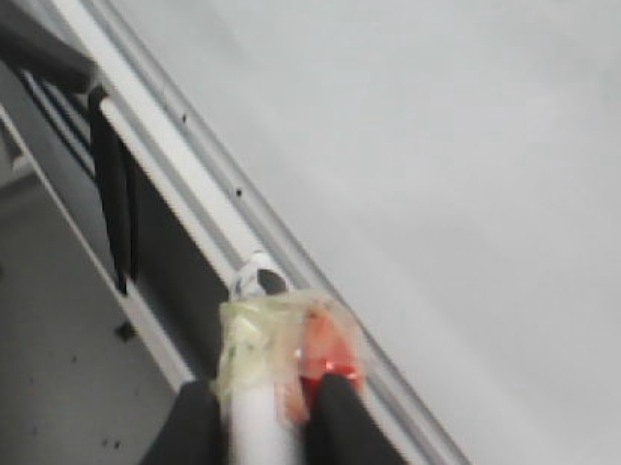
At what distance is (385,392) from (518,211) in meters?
0.128

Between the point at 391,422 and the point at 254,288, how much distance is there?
0.196 meters

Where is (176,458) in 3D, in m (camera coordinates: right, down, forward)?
(-0.016, 0.027, 0.087)

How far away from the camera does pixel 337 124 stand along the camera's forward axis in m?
0.240

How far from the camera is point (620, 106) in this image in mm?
154

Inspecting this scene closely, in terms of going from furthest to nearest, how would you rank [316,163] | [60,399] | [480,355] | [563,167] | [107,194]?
[60,399] > [107,194] > [316,163] > [480,355] > [563,167]

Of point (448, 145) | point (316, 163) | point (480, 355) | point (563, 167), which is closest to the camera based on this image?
point (563, 167)

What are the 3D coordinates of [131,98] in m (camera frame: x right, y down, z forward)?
(-0.098, -0.074, 0.401)

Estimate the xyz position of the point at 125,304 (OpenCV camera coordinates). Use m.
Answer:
(-0.181, 0.071, 0.712)

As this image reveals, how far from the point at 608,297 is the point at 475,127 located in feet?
0.169

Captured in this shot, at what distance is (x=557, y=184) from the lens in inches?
6.92

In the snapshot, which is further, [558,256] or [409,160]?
[409,160]

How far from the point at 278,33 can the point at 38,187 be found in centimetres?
113.9

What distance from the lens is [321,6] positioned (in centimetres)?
21.9

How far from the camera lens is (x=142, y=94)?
39.8 cm

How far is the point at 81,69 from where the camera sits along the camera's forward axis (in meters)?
0.227

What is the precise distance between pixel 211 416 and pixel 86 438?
1066mm

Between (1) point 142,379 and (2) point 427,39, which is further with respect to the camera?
(1) point 142,379

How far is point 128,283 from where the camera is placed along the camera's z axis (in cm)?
68.9

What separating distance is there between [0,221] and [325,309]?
4.046 feet

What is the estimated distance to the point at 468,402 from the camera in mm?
252

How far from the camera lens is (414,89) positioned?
201 mm

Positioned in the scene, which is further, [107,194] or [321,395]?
[107,194]
